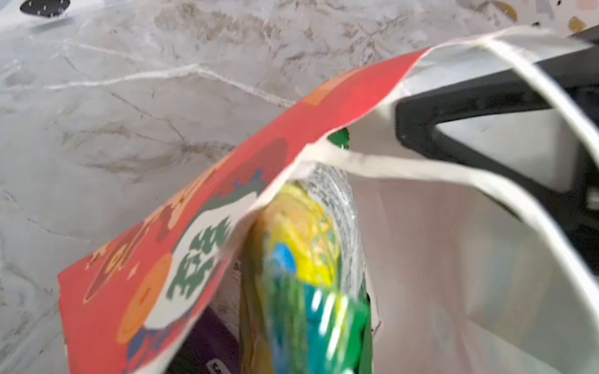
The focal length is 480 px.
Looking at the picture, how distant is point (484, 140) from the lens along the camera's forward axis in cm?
16.4

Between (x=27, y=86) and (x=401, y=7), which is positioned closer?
(x=27, y=86)

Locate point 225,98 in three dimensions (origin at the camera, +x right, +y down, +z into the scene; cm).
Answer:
(-7.5, -8.6, 49.3)

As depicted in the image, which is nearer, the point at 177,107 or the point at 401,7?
the point at 177,107

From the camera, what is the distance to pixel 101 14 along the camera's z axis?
0.540 m

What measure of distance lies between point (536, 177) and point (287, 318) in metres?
0.115

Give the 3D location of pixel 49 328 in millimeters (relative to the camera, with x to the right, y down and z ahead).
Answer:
(-177, 92, 365)

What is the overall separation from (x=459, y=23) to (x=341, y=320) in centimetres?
60.0

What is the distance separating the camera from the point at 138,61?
1.661 feet

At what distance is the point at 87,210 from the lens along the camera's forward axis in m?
0.415

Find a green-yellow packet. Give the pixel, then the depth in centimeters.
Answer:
(305, 303), 8.3 centimeters

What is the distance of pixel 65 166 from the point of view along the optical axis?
43.4 cm

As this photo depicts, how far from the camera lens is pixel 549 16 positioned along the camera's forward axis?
64.9cm

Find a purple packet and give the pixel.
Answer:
[215, 355]

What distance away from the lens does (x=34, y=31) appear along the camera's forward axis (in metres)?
0.528

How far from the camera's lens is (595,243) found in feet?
0.476

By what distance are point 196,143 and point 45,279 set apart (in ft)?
0.524

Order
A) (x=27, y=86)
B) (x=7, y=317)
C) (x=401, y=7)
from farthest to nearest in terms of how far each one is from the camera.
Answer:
(x=401, y=7) → (x=27, y=86) → (x=7, y=317)

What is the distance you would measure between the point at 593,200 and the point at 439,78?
0.197 feet
